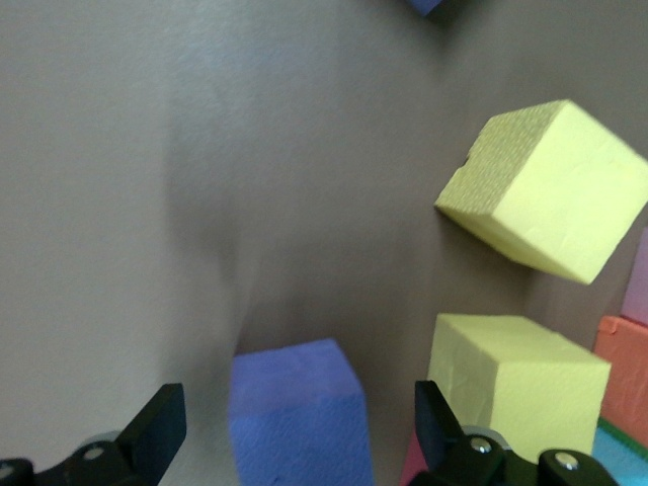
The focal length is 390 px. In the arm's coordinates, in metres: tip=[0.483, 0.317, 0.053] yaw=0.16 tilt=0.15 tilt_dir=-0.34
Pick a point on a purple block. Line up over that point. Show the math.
Purple block: at (298, 409)
Going straight down, the gripper lands at: (292, 334)
Gap right in the picture ≈ -0.001 m
Gap up in the picture ≈ -0.009 m
Picture right, in the arm's axes = (cos(yaw), sin(yaw)) = (cos(0.16), sin(0.16)) = (0.987, 0.159)
Picture up, in the arm's axes = (-sin(yaw), cos(yaw)) = (-0.159, 0.987)
Move = gap right × picture right + gap up × picture up = -0.001 × (0.987, 0.159) + (-0.009) × (-0.159, 0.987) = (0.000, -0.009) m
New position = tip + move = (0.483, 0.317) + (0.000, -0.009) = (0.483, 0.308) m
Length of the move = √(0.000² + (-0.009)²) = 0.009 m
Lined up already (within 0.02 m)? 0.009 < 0.02, so yes
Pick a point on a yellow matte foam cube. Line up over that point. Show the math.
Yellow matte foam cube: at (550, 187)
Going straight down, the gripper lands at: (292, 334)
Gap right in the picture ≈ 0.112 m
Gap up in the picture ≈ 0.080 m
Picture right, in the arm's axes = (cos(yaw), sin(yaw)) = (cos(0.16), sin(0.16)) = (0.987, 0.159)
Picture up, in the arm's axes = (-sin(yaw), cos(yaw)) = (-0.159, 0.987)
Move = gap right × picture right + gap up × picture up = 0.112 × (0.987, 0.159) + 0.080 × (-0.159, 0.987) = (0.098, 0.097) m
New position = tip + move = (0.483, 0.317) + (0.098, 0.097) = (0.581, 0.414) m
Length of the move = √(0.098² + 0.097²) = 0.138 m
Lined up already (within 0.02 m)? 0.138 ≥ 0.02, so no
